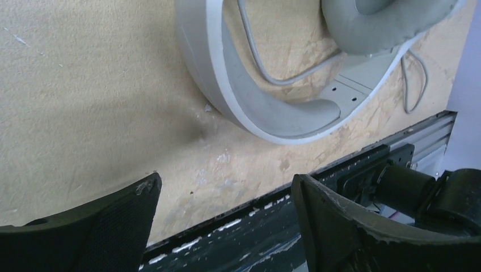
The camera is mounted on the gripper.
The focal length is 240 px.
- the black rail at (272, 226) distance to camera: 26.0 cm
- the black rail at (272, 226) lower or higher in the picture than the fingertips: lower
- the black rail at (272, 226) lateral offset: 3.8 cm right
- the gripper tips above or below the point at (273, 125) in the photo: below
